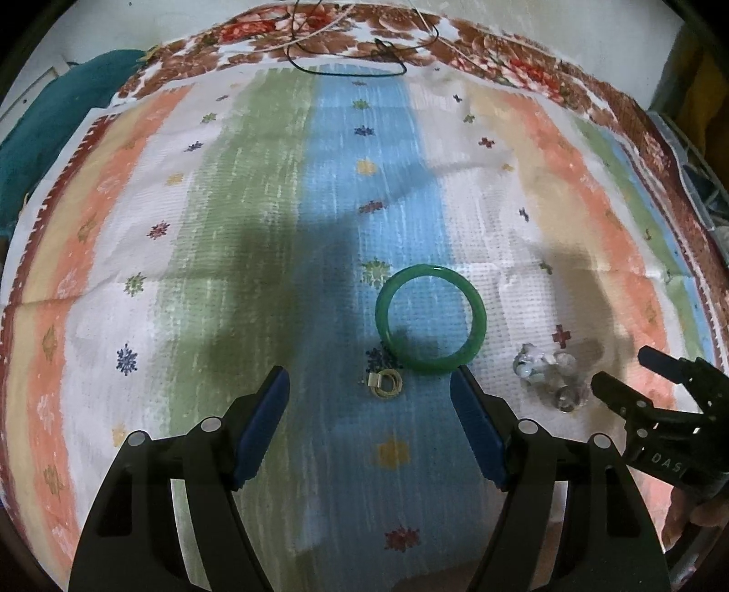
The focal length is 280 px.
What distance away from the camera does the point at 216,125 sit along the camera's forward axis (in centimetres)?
24.9

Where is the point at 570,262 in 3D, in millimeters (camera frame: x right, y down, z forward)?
(189, -36, 213)

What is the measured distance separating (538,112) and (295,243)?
0.503 meters

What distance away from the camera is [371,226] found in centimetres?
20.5

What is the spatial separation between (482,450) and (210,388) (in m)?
0.153

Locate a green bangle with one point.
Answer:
(428, 319)

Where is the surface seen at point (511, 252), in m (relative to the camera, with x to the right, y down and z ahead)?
(0.117, -0.040, 0.207)

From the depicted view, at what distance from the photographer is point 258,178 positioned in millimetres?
218

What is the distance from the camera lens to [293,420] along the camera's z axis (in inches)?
5.88

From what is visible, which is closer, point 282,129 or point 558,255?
point 558,255

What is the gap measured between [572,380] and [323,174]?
269 millimetres

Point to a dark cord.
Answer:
(346, 74)

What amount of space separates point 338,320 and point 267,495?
0.391 feet

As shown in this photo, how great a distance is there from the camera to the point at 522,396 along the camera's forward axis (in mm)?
164

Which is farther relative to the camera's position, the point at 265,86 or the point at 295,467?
the point at 265,86

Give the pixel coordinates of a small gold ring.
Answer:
(386, 385)

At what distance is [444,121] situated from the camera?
0.926 feet

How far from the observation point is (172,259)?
0.179m

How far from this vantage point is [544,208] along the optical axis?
23.8 centimetres

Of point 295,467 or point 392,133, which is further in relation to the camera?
point 392,133
